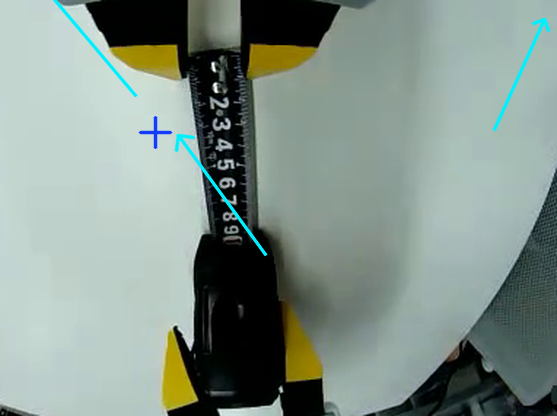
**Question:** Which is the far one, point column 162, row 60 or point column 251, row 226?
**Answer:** Point column 251, row 226.

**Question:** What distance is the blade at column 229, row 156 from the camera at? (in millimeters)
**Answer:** 135 mm.

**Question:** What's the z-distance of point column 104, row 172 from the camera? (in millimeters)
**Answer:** 141 mm.

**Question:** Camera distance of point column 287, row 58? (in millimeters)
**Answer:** 89 mm.

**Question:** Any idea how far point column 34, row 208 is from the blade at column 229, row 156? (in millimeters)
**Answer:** 126 mm.

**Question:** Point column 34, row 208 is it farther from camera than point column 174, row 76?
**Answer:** Yes.

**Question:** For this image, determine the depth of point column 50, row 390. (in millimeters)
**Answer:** 307 mm.

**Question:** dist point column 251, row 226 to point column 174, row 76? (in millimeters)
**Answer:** 84 mm.

